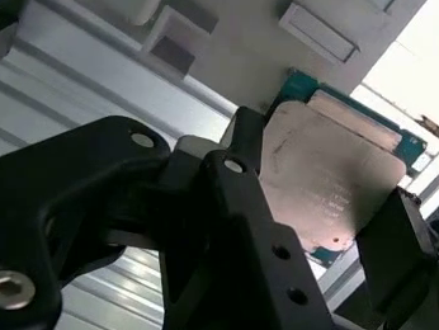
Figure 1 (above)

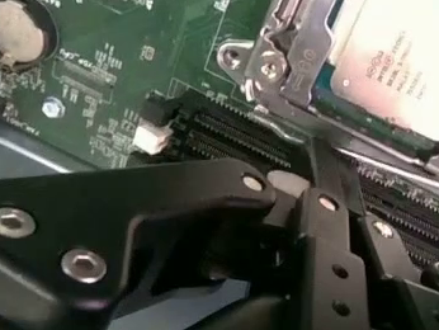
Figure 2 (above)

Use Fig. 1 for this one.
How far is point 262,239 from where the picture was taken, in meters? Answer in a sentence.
The depth is 0.088 meters.
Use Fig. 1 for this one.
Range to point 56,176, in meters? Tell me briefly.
About 0.089 meters.
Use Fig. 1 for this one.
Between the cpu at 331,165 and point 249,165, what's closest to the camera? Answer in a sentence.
The closer one is point 249,165.
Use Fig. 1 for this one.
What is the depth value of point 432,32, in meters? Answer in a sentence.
It's roughly 0.345 meters from the lens.
